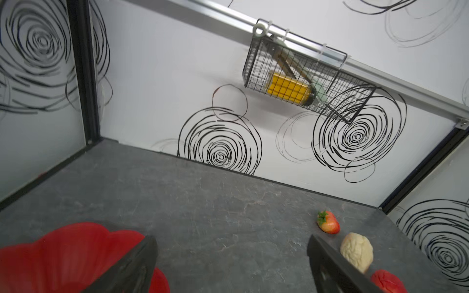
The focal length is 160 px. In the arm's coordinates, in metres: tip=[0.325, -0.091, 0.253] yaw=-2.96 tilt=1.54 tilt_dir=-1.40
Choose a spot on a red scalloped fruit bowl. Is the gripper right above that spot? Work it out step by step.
Red scalloped fruit bowl: pixel (59, 264)
Going straight down, the gripper lands: below the picture
Offset right in the picture ≈ -0.192 m
Offset up in the picture ≈ 0.085 m
Picture right, in the arm's axes = (cos(yaw), sin(yaw)) = (cos(-2.96), sin(-2.96)) = (-0.984, -0.181)
Picture up, in the arm's axes = (-sin(yaw), cos(yaw)) = (0.181, -0.984)
Move = offset right × picture right + offset up × picture up = -0.192 × (-0.984, -0.181) + 0.085 × (0.181, -0.984) = (0.204, -0.049) m
Goal = tip + move = (0.325, -0.091) + (0.204, -0.049) = (0.529, -0.140) m
Length of the move = √(0.204² + (-0.049)²) = 0.210 m
Lined up (within 0.02 m)? 0.210 ≥ 0.02, so no
